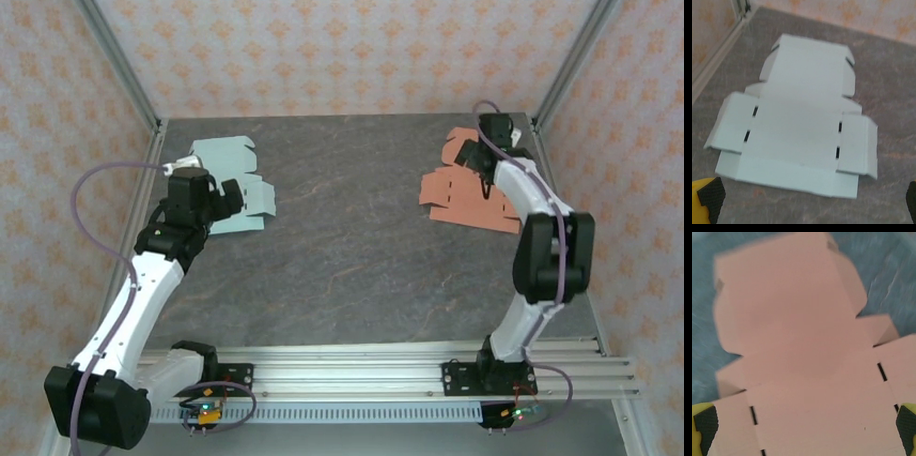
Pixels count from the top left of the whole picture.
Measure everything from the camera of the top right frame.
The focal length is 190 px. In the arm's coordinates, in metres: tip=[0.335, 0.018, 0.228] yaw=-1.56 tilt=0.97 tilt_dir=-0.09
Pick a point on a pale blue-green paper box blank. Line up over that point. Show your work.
Pale blue-green paper box blank: at (798, 131)
Where the gripper would land: (797, 211)
Offset right in the picture ≈ -0.004 m
Offset up in the picture ≈ 0.116 m
Picture right, in the arm's axes = (cos(yaw), sin(yaw)) = (cos(-1.56), sin(-1.56)) = (0.011, -1.000)
Picture up, in the arm's axes = (-sin(yaw), cos(yaw)) = (1.000, 0.011)
Move = offset right × picture right + offset up × picture up = -0.004 × (0.011, -1.000) + 0.116 × (1.000, 0.011) = (0.116, 0.005) m
Goal = tip + move = (0.335, 0.018) + (0.116, 0.005) = (0.451, 0.023) m
Length of the move = √(0.116² + 0.005²) = 0.116 m
Lined up before moving (within 0.02 m)? 0.116 ≥ 0.02, so no
